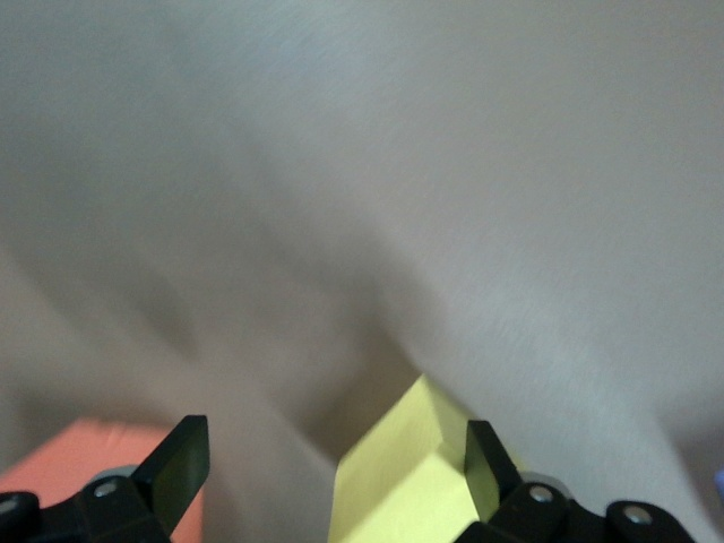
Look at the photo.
Gripper-to-orange block at pixel 80,464 alignment offset, please. Measure in centimetres. -> Left 11.1 cm / down 2.0 cm.
what's the forward distance to the orange block at pixel 80,464 from the fingertips along the tool axis
Measure in centimetres. -> 1.9 cm.
Sideways and up-down adjustment to point the claw at the yellow block at pixel 414,480 (centimetres)? -> Right 2.6 cm / down 0.2 cm.
